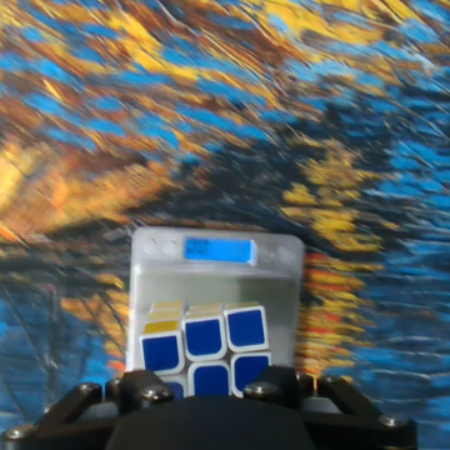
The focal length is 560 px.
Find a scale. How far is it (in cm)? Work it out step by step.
Pixel: (203, 268)
Endpoints: (130, 298), (298, 307)
Span in the image = sqrt((298 - 130)^2 + (307 - 298)^2) = 168 px
Actual span ≈ 10.5 cm
Depth = focal length * actual span / span in the image = 560 * 10.5 / 168 = 35.0 cm
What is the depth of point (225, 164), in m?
0.352
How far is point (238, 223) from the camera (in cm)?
35.7
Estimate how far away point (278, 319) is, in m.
0.354
